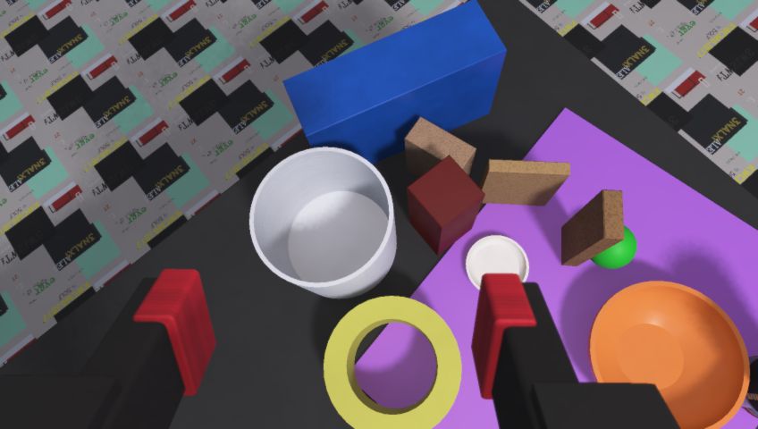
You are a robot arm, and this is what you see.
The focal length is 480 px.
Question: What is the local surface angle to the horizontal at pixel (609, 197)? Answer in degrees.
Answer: 1

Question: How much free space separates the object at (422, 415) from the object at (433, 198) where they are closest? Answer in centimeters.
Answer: 5.2

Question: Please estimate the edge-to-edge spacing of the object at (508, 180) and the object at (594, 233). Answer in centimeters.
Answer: 2.6

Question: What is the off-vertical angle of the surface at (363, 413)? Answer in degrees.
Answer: 90

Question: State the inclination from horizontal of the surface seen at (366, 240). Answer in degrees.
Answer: 0

